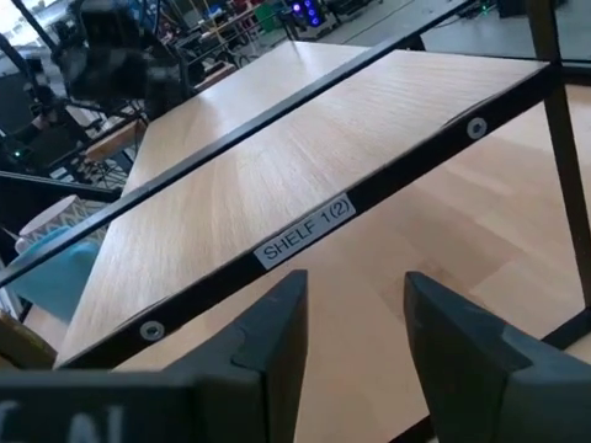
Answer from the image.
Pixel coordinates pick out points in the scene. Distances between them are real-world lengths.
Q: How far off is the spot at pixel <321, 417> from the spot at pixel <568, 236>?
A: approx 19.2 cm
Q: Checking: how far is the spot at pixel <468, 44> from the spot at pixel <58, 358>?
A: My estimate is 357.8 cm.
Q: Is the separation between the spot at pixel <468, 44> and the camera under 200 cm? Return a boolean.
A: False
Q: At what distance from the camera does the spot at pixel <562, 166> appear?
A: The depth is 15.2 cm.
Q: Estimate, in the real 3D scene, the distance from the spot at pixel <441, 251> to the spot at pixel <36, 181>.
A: Estimated: 62.2 cm.
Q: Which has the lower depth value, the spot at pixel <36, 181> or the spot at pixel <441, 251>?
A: The spot at pixel <441, 251>, by the look of it.
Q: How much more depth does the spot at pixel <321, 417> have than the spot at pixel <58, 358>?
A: The spot at pixel <321, 417> is 9.6 cm farther back.
